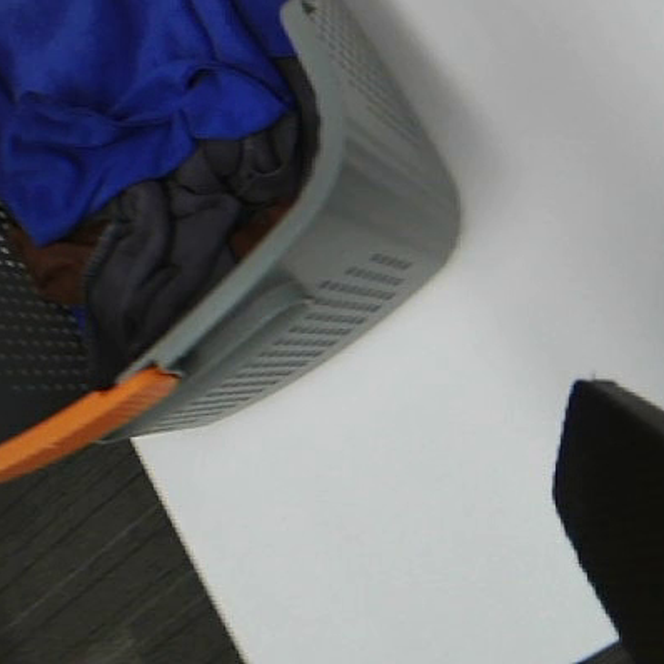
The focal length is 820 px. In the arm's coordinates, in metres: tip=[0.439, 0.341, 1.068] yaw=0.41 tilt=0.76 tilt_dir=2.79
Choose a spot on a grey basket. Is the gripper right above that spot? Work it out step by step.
Grey basket: pixel (369, 197)
Where the gripper would land: (615, 376)
Error right in the picture ≈ -0.062 m
Error up in the picture ≈ 0.071 m
Picture right, in the arm's axes = (cos(yaw), sin(yaw)) = (cos(0.41), sin(0.41)) = (0.917, 0.399)
Picture up, in the arm's axes = (-sin(yaw), cos(yaw)) = (-0.399, 0.917)
Move = error right * picture right + error up * picture up = -0.062 * (0.917, 0.399) + 0.071 * (-0.399, 0.917) = (-0.085, 0.040) m
Goal = tip + move = (0.439, 0.341) + (-0.085, 0.040) = (0.354, 0.381) m
Distance to move = sqrt((-0.085)^2 + 0.040^2) = 0.094 m
Lined up (within 0.02 m)? 0.094 >= 0.02, so no
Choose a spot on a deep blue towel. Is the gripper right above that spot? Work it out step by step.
Deep blue towel: pixel (109, 39)
Where the gripper would land: (615, 376)
Error right in the picture ≈ -0.264 m
Error up in the picture ≈ 0.195 m
Picture right, in the arm's axes = (cos(yaw), sin(yaw)) = (cos(0.41), sin(0.41)) = (0.917, 0.399)
Picture up, in the arm's axes = (-sin(yaw), cos(yaw)) = (-0.399, 0.917)
Move = error right * picture right + error up * picture up = -0.264 * (0.917, 0.399) + 0.195 * (-0.399, 0.917) = (-0.320, 0.073) m
Goal = tip + move = (0.439, 0.341) + (-0.320, 0.073) = (0.119, 0.414) m
Distance to move = sqrt((-0.320)^2 + 0.073^2) = 0.328 m
Lined up (within 0.02 m)? 0.328 >= 0.02, so no
